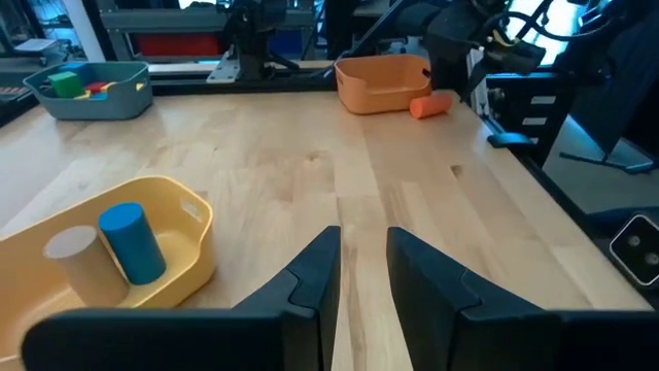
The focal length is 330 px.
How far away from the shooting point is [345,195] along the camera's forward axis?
0.362 m

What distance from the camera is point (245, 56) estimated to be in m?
0.561

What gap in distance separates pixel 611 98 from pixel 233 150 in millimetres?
2472

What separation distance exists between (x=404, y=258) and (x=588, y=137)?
2727mm

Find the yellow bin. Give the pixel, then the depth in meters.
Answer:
(196, 222), 0.287 meters

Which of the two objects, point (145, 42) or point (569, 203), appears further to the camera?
point (145, 42)

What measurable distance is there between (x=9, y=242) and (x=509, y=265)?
0.382 meters

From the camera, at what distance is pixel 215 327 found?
0.035 meters

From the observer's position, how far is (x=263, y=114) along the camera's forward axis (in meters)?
0.523

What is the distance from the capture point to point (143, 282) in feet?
0.867

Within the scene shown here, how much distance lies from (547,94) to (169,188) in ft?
2.172

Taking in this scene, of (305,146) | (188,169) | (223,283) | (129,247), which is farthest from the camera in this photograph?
(305,146)

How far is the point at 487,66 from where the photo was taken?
16.69 inches

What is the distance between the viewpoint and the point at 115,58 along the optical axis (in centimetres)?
217.7

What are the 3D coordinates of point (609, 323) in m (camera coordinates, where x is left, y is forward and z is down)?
(-0.029, 0.034, 0.014)

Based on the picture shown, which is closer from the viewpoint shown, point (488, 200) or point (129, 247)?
point (129, 247)

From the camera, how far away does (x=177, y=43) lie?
210.6 cm

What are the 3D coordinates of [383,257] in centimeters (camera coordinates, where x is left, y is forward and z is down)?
(-4.5, 29.3, 6.0)
